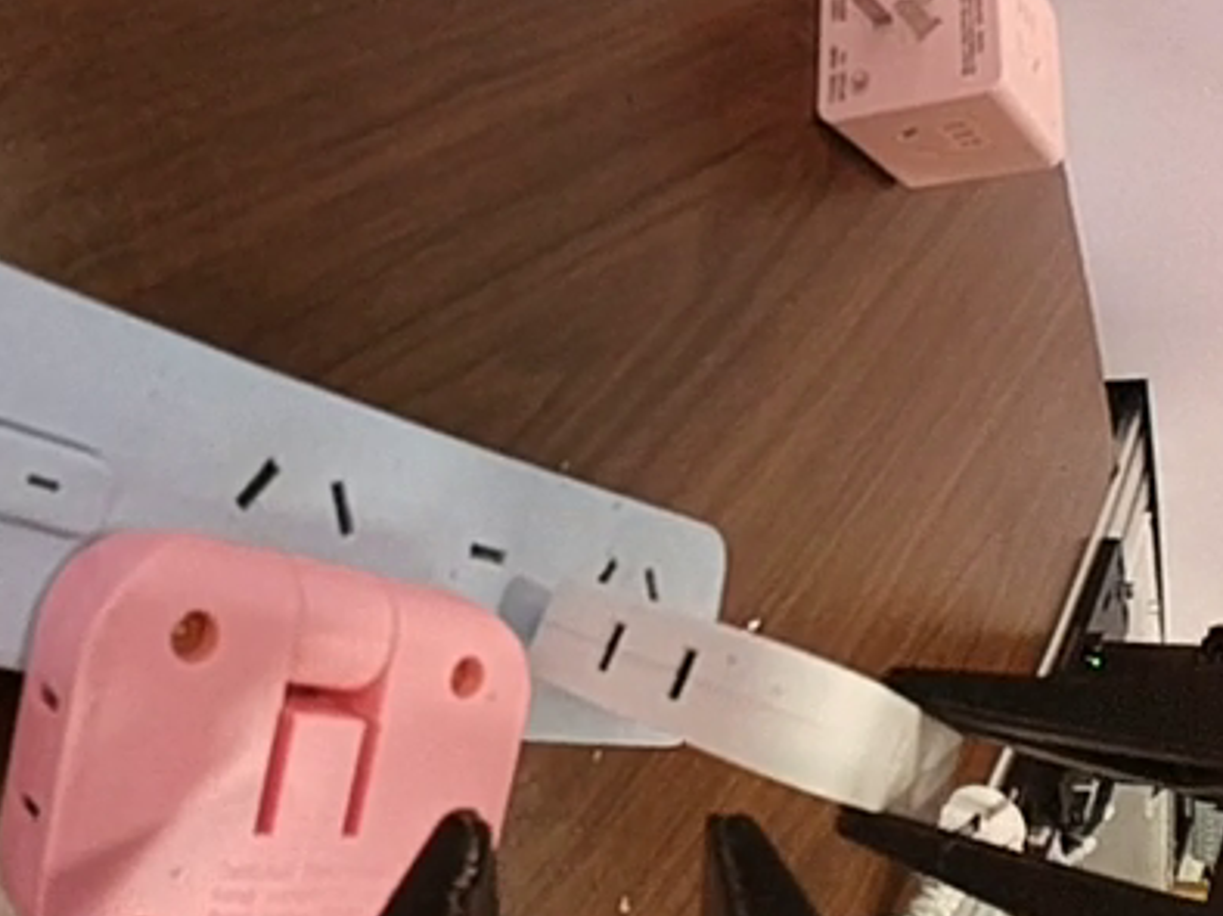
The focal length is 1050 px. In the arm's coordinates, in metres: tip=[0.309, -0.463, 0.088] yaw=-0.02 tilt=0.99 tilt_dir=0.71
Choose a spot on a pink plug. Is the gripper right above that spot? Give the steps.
Pink plug: at (256, 728)
Spot straight below the gripper: (373, 784)
Gap right in the image ≈ -0.016 m
Gap up in the image ≈ 0.010 m
Image right, in the arm's axes = (cos(yaw), sin(yaw)) = (cos(-0.02), sin(-0.02)) = (1.000, -0.020)
Image up, in the arm's axes = (-sin(yaw), cos(yaw)) = (0.020, 1.000)
Move = gap right × image right + gap up × image up = -0.016 × (1.000, -0.020) + 0.010 × (0.020, 1.000) = (-0.016, 0.010) m
New position = tip + move = (0.309, -0.463) + (-0.016, 0.010) = (0.293, -0.453) m
Length of the move = √((-0.016)² + 0.010²) = 0.019 m
Lined up (within 0.02 m)? 0.019 < 0.02, so yes
